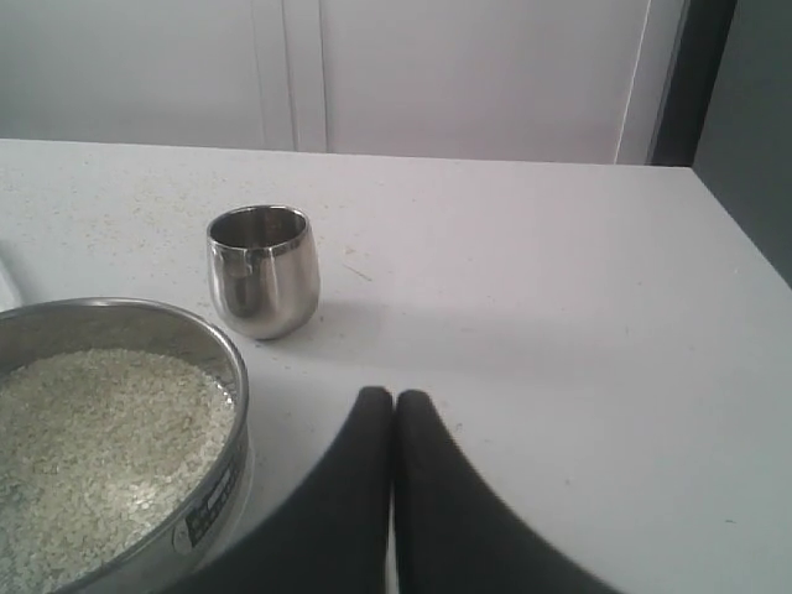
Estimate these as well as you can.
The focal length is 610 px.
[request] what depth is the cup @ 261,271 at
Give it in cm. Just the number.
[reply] 38.4
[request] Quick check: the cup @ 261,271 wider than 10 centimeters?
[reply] No
